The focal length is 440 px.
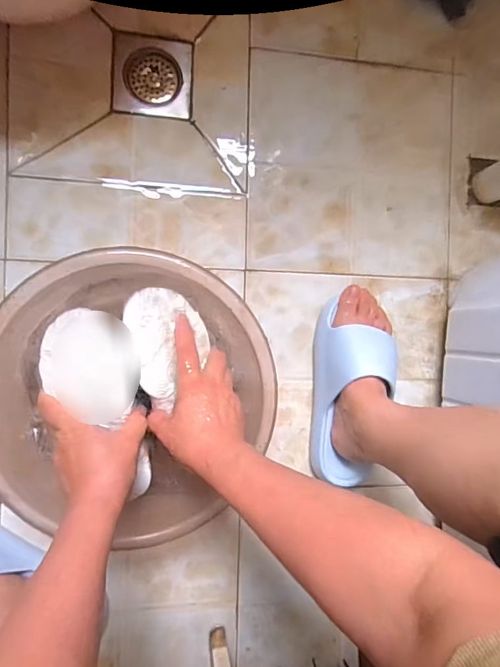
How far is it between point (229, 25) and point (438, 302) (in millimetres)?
481

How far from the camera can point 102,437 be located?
41.3 cm

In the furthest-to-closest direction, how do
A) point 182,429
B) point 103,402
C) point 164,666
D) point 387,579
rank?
point 164,666
point 103,402
point 182,429
point 387,579

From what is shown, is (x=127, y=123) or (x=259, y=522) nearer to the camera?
(x=259, y=522)

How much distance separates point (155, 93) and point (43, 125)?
15.1 centimetres

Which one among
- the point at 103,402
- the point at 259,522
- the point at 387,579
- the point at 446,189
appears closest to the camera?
the point at 387,579

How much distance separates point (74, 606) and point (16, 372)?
0.28 m

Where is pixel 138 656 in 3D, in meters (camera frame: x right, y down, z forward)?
(-0.145, 0.420, 0.568)

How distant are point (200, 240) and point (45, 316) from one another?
0.21 m

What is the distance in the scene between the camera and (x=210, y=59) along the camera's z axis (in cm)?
59.1

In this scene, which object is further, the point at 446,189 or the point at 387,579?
the point at 446,189

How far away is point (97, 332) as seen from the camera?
457 mm

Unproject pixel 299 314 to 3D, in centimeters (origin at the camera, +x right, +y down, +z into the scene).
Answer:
(6.7, -2.6, 59.3)

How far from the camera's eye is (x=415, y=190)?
629 mm

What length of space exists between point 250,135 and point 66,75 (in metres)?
0.24

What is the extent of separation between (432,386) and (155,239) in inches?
17.22

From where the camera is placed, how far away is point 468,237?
64.8 centimetres

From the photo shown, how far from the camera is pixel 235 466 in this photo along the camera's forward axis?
1.181 feet

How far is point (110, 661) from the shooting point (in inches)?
22.03

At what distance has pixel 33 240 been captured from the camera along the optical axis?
0.55m

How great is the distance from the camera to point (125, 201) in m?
0.56

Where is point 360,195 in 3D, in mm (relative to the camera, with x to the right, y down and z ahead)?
(155, -194, 614)

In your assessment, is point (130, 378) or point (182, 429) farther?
point (130, 378)
